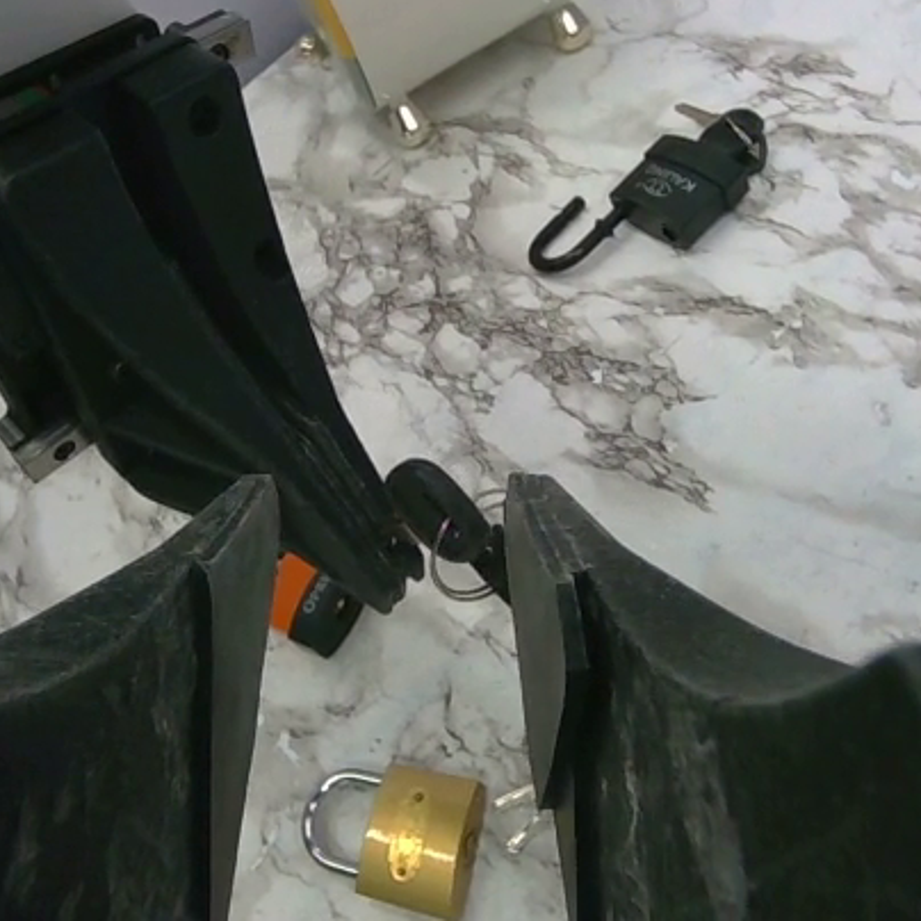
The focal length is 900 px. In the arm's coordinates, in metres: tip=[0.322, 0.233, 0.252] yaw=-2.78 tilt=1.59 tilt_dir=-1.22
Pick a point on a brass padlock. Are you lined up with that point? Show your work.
Brass padlock: pixel (420, 842)
Going straight down, the gripper lands at: (434, 544)
Gap right in the image ≈ -0.082 m
Gap up in the image ≈ 0.002 m
Image right, in the arm's axes = (cos(yaw), sin(yaw)) = (cos(-2.78), sin(-2.78)) = (-0.935, -0.354)
Image up, in the arm's axes = (-sin(yaw), cos(yaw)) = (0.354, -0.935)
Move = gap right × image right + gap up × image up = -0.082 × (-0.935, -0.354) + 0.002 × (0.354, -0.935) = (0.077, 0.027) m
New position = tip + move = (0.322, 0.233) + (0.077, 0.027) = (0.399, 0.260) m
Distance to move = √(0.077² + 0.027²) = 0.082 m
Lined up (within 0.02 m)? 0.082 ≥ 0.02, so no
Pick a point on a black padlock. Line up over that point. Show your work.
Black padlock: pixel (689, 181)
Going straight down, the gripper lands at: (434, 544)
Gap right in the image ≈ 0.078 m
Gap up in the image ≈ 0.291 m
Image right, in the arm's axes = (cos(yaw), sin(yaw)) = (cos(-2.78), sin(-2.78)) = (-0.935, -0.354)
Image up, in the arm's axes = (-sin(yaw), cos(yaw)) = (0.354, -0.935)
Move = gap right × image right + gap up × image up = 0.078 × (-0.935, -0.354) + 0.291 × (0.354, -0.935) = (0.030, -0.300) m
New position = tip + move = (0.322, 0.233) + (0.030, -0.300) = (0.352, -0.067) m
Distance to move = √(0.030² + (-0.300)²) = 0.301 m
Lined up before moving (within 0.02 m)? 0.301 ≥ 0.02, so no
